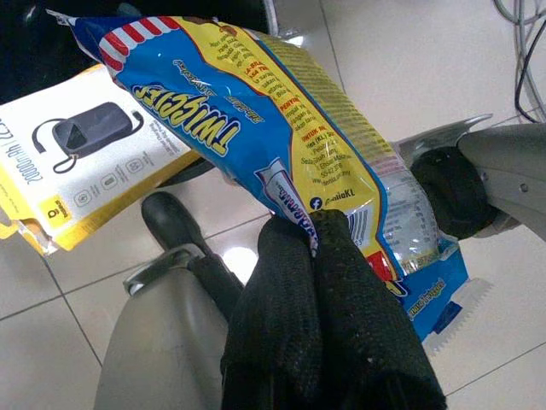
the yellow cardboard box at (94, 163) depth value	264 mm
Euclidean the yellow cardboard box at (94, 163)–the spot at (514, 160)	297 mm
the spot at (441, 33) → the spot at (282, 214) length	728 mm
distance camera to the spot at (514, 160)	224 mm
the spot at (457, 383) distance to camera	843 mm
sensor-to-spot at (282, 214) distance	98 mm
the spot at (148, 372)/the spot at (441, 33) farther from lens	the spot at (441, 33)
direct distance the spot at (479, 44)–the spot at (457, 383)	772 mm
